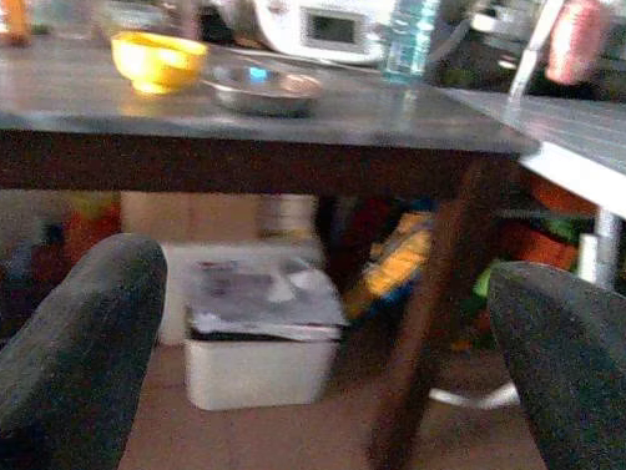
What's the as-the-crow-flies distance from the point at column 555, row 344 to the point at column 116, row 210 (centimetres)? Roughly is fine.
114 cm.
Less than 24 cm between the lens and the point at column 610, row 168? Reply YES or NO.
NO.
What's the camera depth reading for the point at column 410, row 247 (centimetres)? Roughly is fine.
107 cm.
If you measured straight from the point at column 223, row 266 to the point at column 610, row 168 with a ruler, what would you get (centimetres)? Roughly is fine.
78 cm.
